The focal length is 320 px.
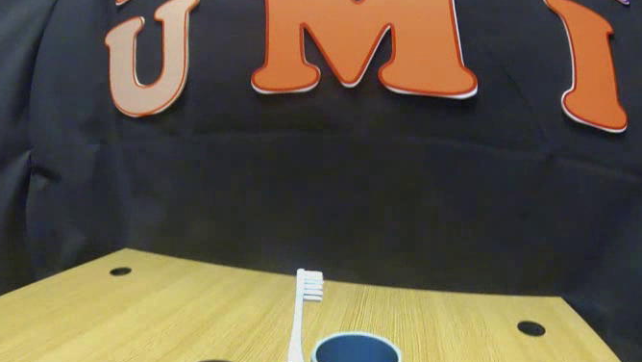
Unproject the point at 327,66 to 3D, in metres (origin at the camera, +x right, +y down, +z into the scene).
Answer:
(0.013, -0.199, 0.443)

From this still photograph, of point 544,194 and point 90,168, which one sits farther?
point 90,168

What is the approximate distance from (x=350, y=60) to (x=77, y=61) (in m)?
0.691

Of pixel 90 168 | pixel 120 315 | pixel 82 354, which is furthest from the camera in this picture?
pixel 90 168

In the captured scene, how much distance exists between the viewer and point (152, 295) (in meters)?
0.431

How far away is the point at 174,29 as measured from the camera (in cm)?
48.7

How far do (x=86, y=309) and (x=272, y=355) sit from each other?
1.082 ft

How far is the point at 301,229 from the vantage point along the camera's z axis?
0.529m

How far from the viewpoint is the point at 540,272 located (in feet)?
1.392

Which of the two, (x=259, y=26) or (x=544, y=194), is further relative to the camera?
(x=259, y=26)

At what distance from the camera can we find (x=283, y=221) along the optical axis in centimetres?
53.5

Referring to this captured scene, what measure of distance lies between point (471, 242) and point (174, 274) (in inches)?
21.71

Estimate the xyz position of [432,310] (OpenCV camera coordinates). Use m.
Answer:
(0.177, 0.216, 0.414)

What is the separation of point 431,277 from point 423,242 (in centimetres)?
7.9

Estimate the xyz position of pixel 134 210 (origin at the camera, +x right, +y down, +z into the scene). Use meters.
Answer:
(-0.438, 0.061, 0.629)

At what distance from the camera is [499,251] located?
17.38 inches

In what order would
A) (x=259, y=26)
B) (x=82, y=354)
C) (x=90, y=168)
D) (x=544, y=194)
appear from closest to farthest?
(x=82, y=354) → (x=544, y=194) → (x=259, y=26) → (x=90, y=168)

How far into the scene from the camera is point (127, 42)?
52.3 centimetres

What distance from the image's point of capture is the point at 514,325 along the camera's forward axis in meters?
0.344

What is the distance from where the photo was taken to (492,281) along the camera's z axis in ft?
1.492

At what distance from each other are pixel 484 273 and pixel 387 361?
343 millimetres

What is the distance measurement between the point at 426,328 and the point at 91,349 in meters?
0.455

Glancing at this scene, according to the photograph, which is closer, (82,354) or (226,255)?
(82,354)
